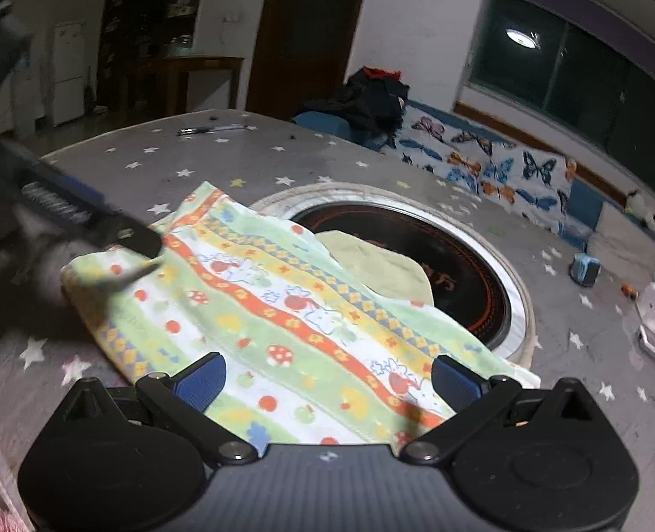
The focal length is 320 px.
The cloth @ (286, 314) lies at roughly 17.9 cm from the camera.
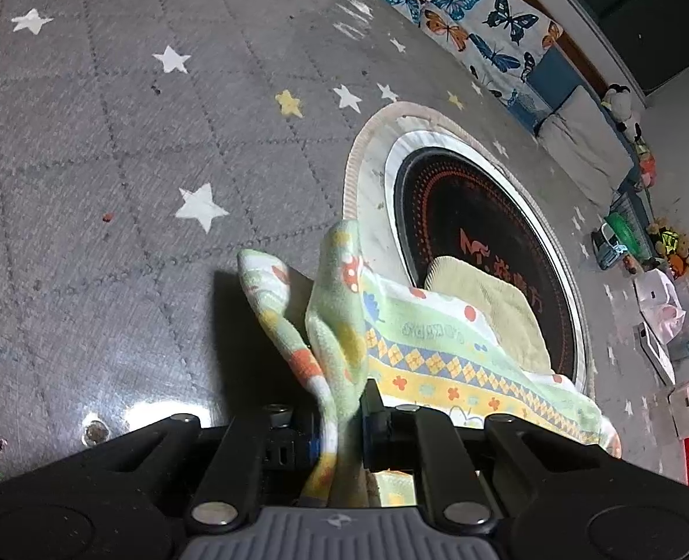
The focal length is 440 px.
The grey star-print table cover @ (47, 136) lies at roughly 14.1 cm from the camera.
